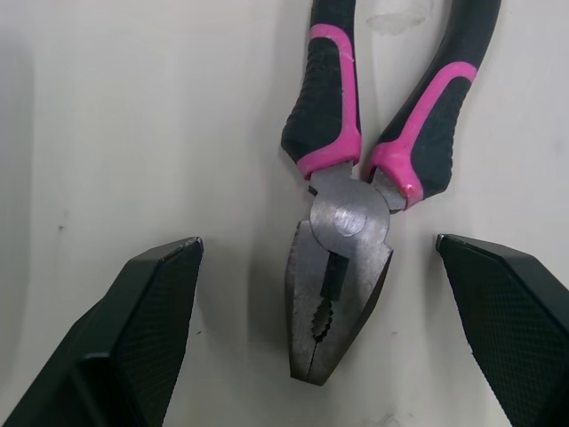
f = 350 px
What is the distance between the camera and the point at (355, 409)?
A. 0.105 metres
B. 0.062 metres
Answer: A. 0.105 metres
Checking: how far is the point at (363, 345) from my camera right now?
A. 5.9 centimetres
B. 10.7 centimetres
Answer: B. 10.7 centimetres
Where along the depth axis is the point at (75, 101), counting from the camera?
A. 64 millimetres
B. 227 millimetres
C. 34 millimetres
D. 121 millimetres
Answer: D. 121 millimetres
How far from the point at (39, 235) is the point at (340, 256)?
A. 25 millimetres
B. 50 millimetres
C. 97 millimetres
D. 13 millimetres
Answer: C. 97 millimetres
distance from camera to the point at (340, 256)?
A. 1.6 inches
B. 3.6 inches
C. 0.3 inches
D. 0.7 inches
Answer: B. 3.6 inches
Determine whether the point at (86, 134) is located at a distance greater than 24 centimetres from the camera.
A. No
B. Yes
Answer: A. No
